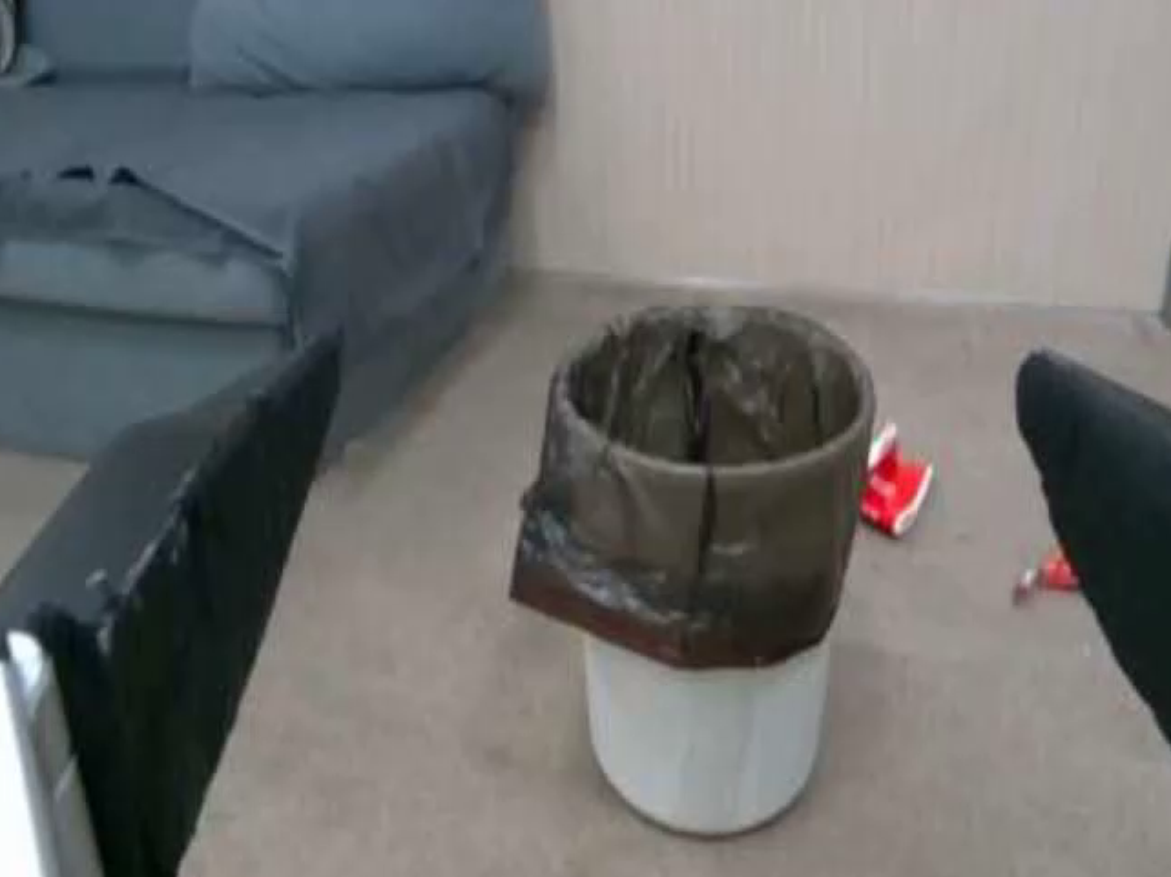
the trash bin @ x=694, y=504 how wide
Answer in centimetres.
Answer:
23.6 centimetres
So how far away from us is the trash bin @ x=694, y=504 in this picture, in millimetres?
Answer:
580 millimetres
